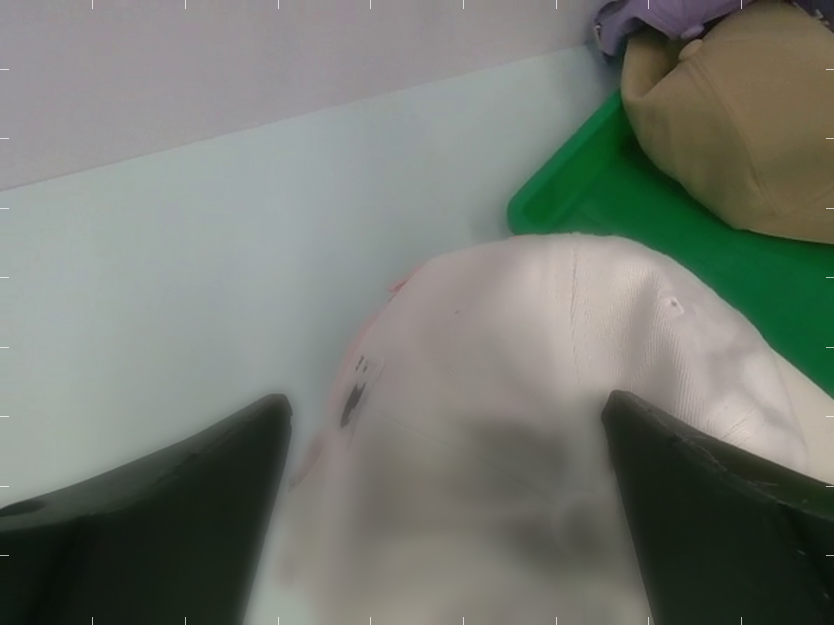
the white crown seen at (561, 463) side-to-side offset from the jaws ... right 30 mm
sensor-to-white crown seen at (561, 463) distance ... 144 mm
